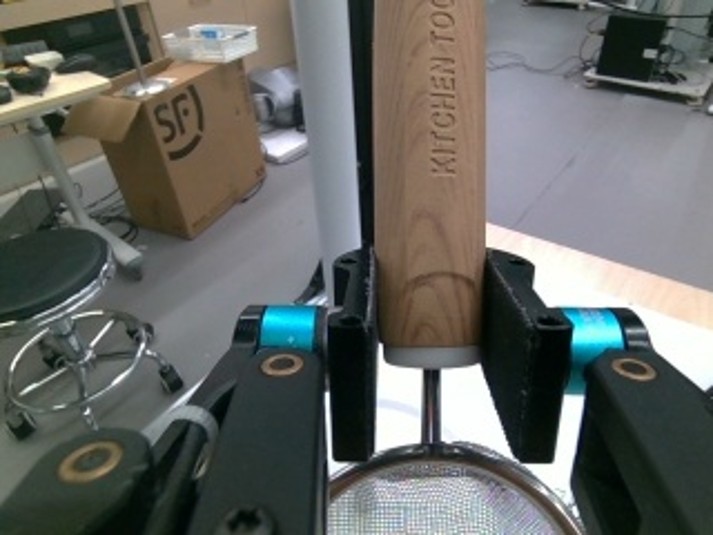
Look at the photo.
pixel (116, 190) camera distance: 2.17 metres
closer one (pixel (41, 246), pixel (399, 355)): Pixel (399, 355)
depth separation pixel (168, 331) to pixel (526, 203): 0.36 metres
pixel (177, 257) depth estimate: 1.78 metres
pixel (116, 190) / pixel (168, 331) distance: 0.98 metres
